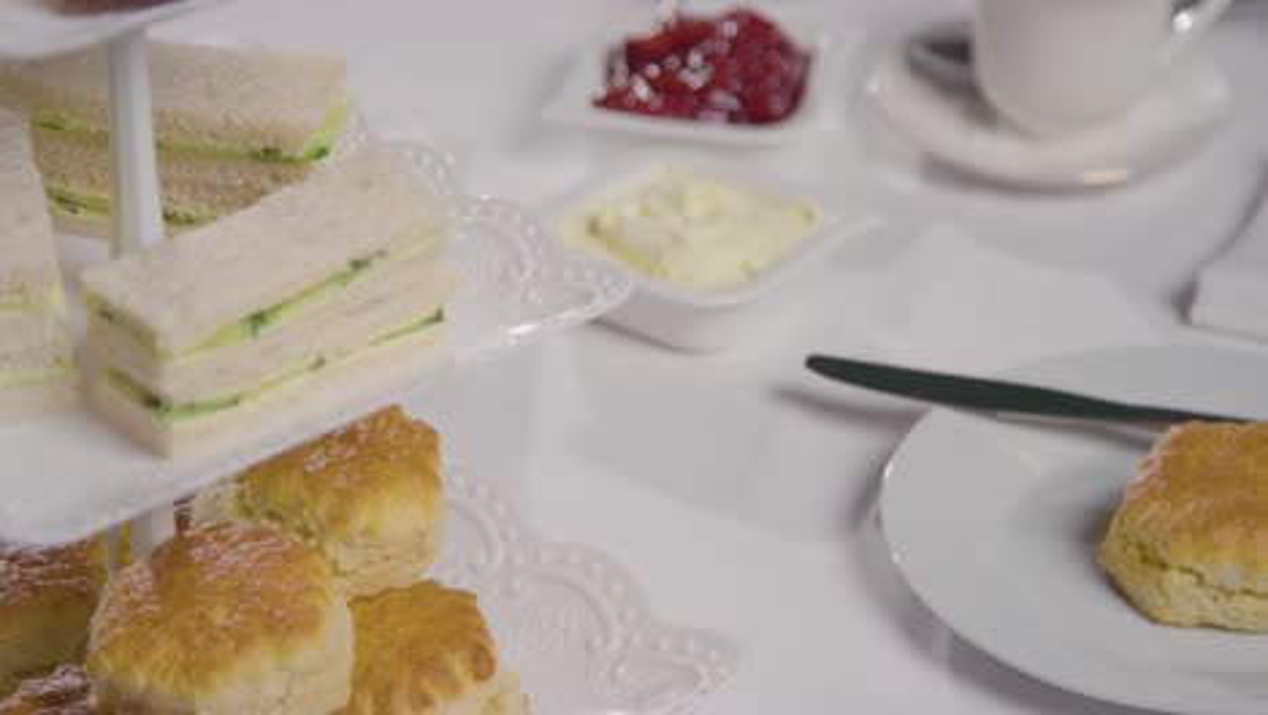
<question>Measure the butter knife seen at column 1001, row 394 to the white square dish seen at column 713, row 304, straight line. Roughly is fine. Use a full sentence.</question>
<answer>The Euclidean distance from the butter knife seen at column 1001, row 394 to the white square dish seen at column 713, row 304 measures 10 cm.</answer>
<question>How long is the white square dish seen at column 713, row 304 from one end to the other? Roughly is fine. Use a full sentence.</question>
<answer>The actual length of the white square dish seen at column 713, row 304 is close to 10 cm.</answer>
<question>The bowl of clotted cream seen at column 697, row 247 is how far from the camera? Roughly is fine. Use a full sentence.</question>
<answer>The camera depth at the bowl of clotted cream seen at column 697, row 247 is 92 cm.</answer>
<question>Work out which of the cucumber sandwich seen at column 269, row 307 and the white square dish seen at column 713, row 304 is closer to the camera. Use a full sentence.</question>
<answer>Looking at the cucumber sandwich seen at column 269, row 307 and the white square dish seen at column 713, row 304, what sits nearer the lens is the cucumber sandwich.</answer>
